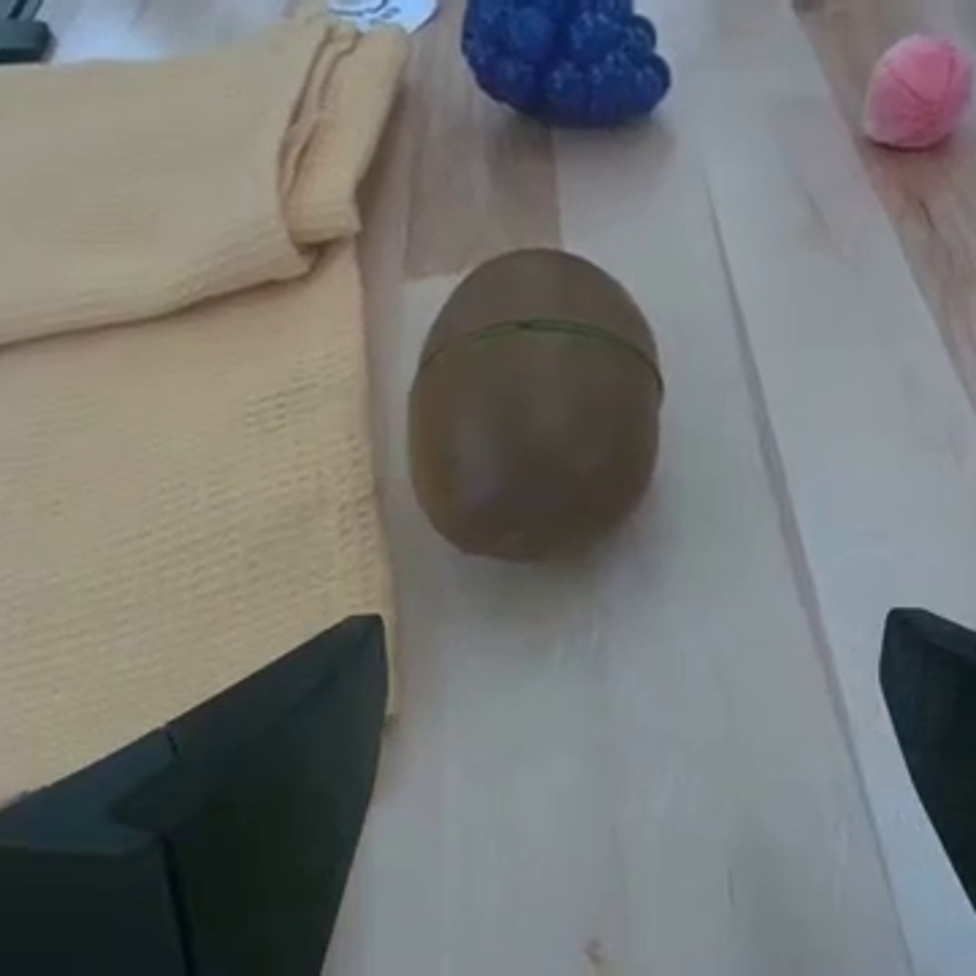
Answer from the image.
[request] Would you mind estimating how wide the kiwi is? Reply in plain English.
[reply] I'd put it at 49 mm.
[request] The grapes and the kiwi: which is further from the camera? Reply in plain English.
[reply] The grapes are the more distant one.
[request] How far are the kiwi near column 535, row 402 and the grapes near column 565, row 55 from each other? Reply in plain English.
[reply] That's roughly 145 mm.
